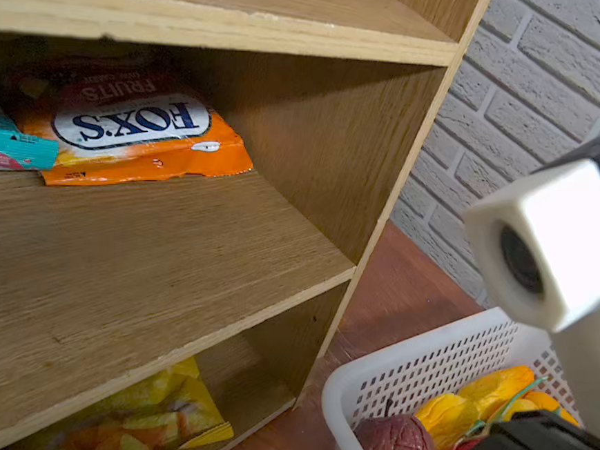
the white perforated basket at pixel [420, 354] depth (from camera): 38.9cm.
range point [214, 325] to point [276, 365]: 18.5cm.
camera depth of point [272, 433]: 40.5cm.
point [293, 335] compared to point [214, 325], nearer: Point [214, 325].
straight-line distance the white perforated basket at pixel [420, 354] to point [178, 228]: 22.0cm.
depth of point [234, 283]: 28.7cm.
